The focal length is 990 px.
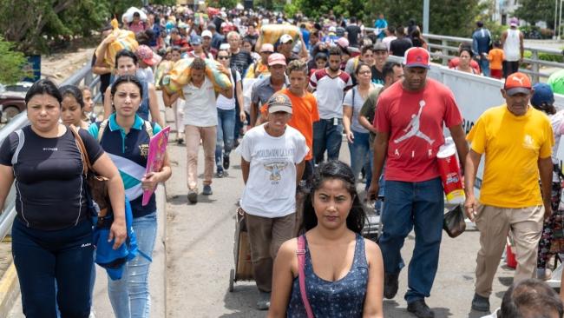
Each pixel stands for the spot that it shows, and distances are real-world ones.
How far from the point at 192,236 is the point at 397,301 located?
9.33 feet

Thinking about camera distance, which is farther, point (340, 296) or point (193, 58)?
point (193, 58)

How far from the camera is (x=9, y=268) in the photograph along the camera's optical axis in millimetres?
7262

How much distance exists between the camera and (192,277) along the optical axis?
8555 mm

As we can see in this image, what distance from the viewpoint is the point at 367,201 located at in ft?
25.8

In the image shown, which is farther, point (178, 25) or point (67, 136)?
point (178, 25)

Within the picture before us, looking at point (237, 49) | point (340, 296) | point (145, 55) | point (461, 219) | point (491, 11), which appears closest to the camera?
point (340, 296)

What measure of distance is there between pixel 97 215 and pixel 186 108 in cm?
614

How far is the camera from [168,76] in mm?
11586

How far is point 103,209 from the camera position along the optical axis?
5.65 m

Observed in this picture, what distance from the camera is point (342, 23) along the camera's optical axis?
1543 inches

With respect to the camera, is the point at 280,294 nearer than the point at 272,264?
Yes

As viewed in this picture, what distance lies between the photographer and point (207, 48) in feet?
66.0

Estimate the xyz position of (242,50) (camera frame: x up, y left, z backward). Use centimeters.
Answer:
(183, 67, -1684)

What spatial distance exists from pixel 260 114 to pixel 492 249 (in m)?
2.70

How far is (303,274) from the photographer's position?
13.8 ft

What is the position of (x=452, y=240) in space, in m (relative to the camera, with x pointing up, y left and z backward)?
(-0.81, -1.70, -9.92)

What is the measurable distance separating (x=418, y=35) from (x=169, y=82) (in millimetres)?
13838

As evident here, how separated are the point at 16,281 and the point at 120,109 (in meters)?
1.65

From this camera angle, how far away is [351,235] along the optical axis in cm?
441

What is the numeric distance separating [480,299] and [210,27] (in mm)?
18622

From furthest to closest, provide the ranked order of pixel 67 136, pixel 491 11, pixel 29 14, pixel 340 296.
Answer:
pixel 491 11 → pixel 29 14 → pixel 67 136 → pixel 340 296

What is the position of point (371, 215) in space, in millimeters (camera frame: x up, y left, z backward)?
(-537, -849, -9398)
